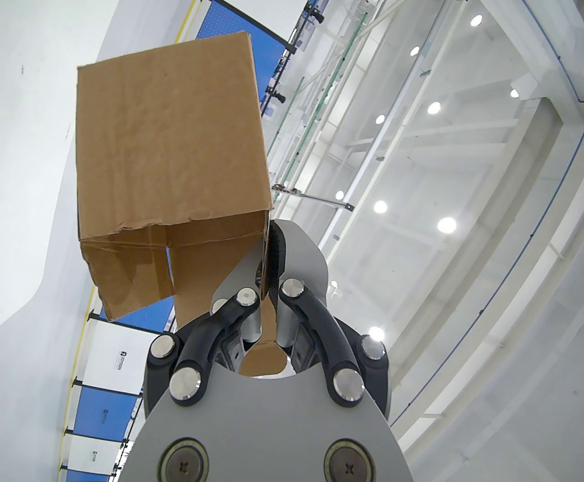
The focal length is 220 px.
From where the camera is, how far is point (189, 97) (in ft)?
0.283

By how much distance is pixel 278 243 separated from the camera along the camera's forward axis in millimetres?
101

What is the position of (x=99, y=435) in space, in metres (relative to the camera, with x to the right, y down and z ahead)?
(-2.816, 3.208, 3.213)

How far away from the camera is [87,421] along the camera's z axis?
3.143 m

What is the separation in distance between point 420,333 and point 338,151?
3889mm

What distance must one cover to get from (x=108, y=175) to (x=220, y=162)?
45 mm

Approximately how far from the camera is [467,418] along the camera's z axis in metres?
2.735

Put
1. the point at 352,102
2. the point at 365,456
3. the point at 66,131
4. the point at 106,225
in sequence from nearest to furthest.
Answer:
the point at 365,456
the point at 106,225
the point at 66,131
the point at 352,102

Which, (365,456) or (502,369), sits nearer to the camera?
(365,456)

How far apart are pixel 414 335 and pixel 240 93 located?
4.260 m

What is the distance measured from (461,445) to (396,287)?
234.5 centimetres

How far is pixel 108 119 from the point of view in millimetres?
86

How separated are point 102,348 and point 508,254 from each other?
5.806 metres

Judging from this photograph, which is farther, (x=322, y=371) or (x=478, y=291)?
(x=478, y=291)

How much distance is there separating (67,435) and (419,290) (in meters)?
5.977

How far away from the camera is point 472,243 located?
3.030 metres

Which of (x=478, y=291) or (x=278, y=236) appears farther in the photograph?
(x=478, y=291)

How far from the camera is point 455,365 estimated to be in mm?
2741

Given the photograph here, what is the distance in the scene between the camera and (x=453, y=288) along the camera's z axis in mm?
3103

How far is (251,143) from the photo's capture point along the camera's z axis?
0.284ft

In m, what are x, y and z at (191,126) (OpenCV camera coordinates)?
(-0.034, -0.043, 0.086)

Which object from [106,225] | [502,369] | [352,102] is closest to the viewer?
[106,225]

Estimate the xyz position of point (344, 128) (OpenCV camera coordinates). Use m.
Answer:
(1.486, -2.359, 4.743)
